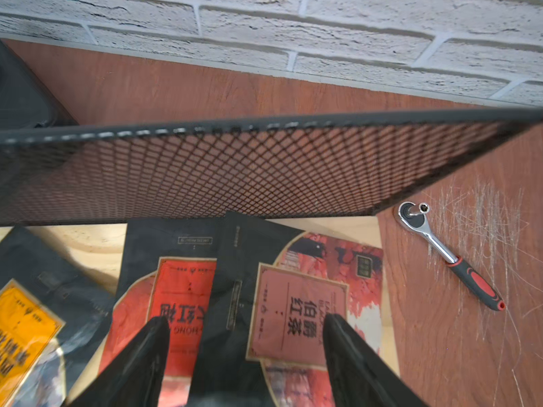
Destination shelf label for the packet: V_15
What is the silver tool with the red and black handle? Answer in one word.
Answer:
Ratchet
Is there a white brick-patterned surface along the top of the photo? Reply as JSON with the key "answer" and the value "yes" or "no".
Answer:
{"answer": "yes"}
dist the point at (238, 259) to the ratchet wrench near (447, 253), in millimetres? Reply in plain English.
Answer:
That's roughly 298 mm.
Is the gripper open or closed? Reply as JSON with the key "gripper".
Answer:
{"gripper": "open"}
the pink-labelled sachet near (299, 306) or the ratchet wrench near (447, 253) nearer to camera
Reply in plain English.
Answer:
It looks like the pink-labelled sachet is nearer.
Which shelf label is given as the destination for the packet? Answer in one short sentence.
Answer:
The packet should go to the shelf labelled V_15.
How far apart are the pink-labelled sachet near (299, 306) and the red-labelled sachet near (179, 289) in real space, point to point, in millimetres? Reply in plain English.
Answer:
My estimate is 63 mm.
